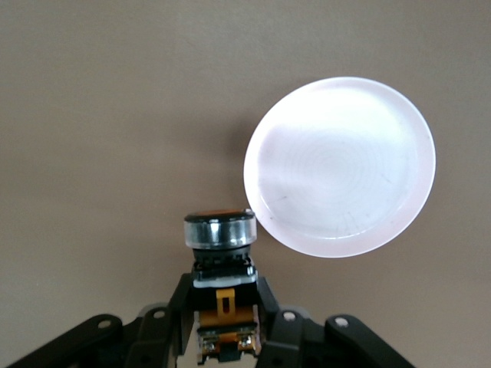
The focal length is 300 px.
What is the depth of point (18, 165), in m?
0.34
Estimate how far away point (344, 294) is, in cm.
35.9
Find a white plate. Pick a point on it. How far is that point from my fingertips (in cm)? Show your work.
Where the fingertips would meet: pixel (227, 293), depth ~ 16.4 cm
White plate: pixel (340, 162), depth ~ 30.5 cm
Ahead = object depth - fingertip depth = 30.5 - 16.4 = 14.1 cm
Right of the fingertips ~ 10.6 cm
Down from the fingertips ~ -8.3 cm
Straight-line distance = sqrt(ahead**2 + right**2 + down**2) = sqrt(14.1**2 + 10.6**2 + (-8.3)**2) = 19.5 cm
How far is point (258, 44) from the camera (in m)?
0.28
